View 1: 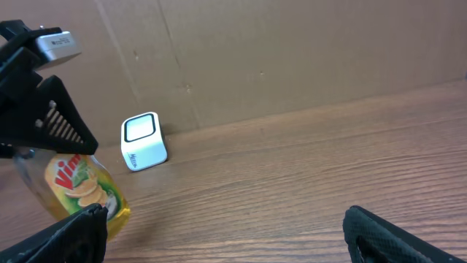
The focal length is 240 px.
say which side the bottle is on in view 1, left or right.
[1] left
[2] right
[1]
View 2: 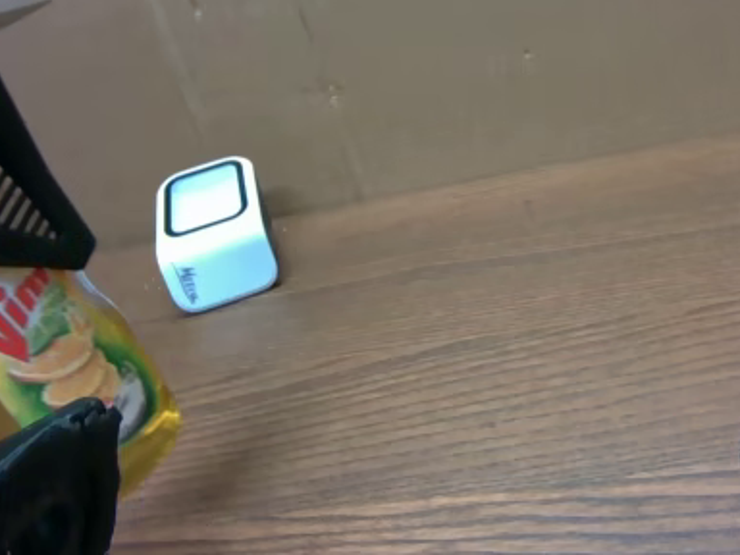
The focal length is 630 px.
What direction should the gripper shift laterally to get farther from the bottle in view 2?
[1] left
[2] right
[2]
